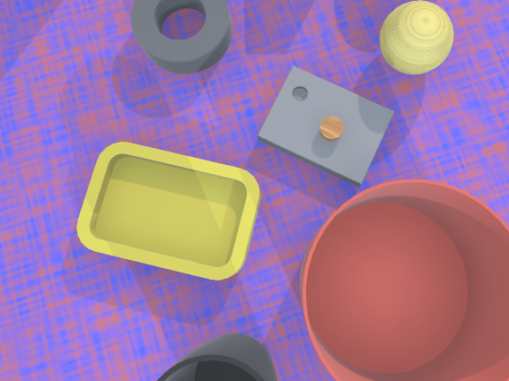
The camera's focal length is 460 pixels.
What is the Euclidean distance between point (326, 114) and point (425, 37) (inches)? 2.8
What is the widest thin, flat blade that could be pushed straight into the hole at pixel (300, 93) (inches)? 0.4
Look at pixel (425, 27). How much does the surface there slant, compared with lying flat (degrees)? 10
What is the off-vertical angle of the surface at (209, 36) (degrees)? 90
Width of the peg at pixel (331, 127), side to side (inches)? 0.5
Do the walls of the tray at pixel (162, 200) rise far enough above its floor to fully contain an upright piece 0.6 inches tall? no
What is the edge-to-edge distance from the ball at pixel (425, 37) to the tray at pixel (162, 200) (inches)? 4.2
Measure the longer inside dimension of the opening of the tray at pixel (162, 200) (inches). 3.3
